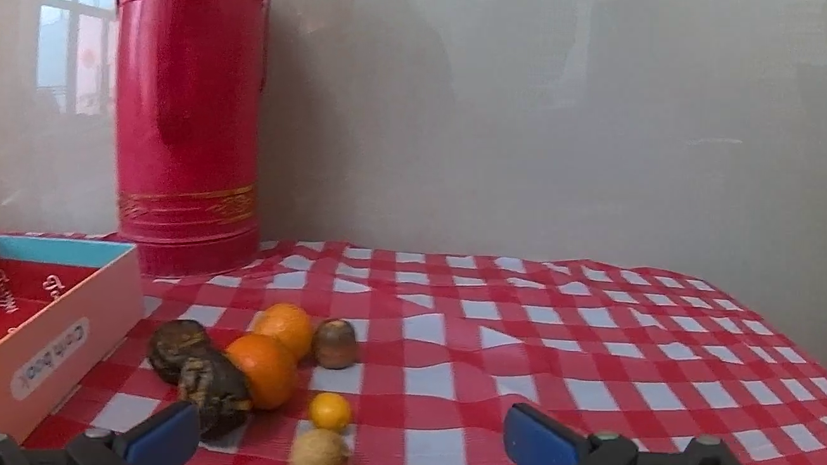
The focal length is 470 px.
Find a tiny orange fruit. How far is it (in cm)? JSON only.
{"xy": [331, 412], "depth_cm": 22.3}
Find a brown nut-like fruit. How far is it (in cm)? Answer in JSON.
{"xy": [336, 344], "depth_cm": 28.3}
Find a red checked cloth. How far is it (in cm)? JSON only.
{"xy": [587, 372], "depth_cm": 29.0}
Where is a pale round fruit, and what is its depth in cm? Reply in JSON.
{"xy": [320, 456], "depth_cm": 18.6}
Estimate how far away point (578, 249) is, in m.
0.524
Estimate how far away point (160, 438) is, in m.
0.104
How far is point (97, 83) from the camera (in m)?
0.489
